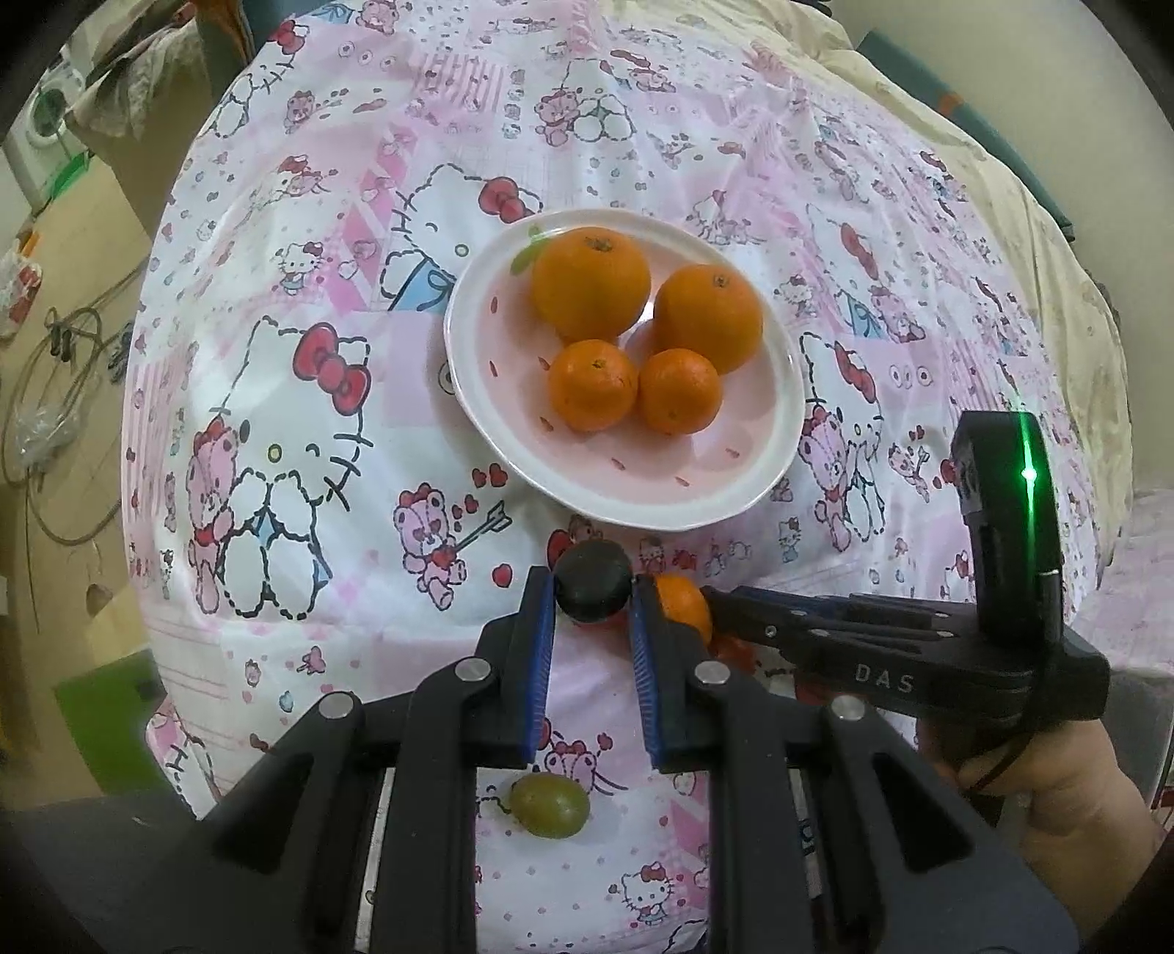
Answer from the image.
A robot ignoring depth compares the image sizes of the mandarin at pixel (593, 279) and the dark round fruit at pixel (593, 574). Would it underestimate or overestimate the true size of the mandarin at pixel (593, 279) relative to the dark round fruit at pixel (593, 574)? underestimate
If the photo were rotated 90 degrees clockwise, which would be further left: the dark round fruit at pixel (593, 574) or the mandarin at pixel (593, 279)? the dark round fruit
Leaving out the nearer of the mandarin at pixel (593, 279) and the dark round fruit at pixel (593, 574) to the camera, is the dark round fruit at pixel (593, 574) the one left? no
